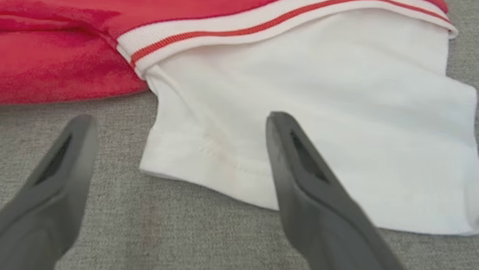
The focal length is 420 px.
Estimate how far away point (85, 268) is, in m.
0.156
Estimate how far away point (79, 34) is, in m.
0.194
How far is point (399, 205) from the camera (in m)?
0.156
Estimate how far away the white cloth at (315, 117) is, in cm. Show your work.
True size ≈ 12.7 cm
Edge pixels: (158, 112), (474, 124)
Size in pixels = √((474 - 158)² + (124 - 112)²) = 316 px
Depth = focal length × true size / size in pixels = 420 × 12.7 / 316 = 16.9 cm
